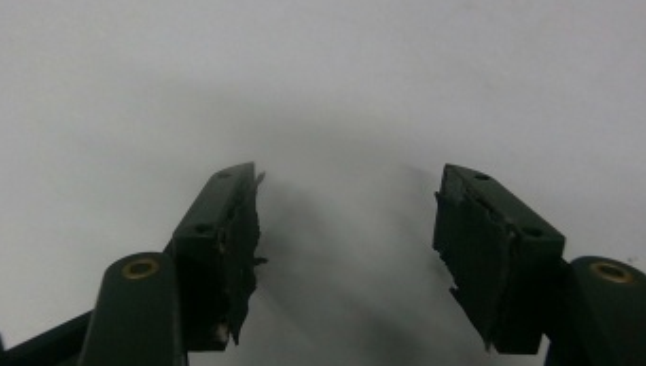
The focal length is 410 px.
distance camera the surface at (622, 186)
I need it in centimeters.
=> The depth is 13.2 centimeters.
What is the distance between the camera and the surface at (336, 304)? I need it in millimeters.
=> Around 112 millimeters.
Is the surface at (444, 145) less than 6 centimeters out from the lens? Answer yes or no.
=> no
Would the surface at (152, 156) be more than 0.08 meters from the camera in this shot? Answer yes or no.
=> yes
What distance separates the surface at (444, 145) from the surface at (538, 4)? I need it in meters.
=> Around 0.081 meters, point to point.
